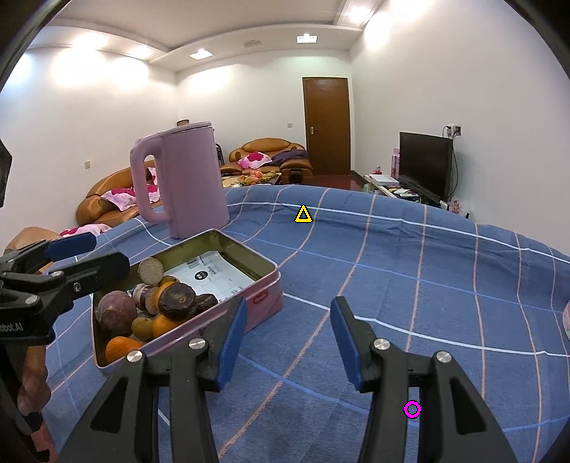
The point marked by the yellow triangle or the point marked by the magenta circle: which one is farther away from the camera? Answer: The point marked by the yellow triangle
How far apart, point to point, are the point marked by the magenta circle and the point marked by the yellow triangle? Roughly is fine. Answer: 13 inches
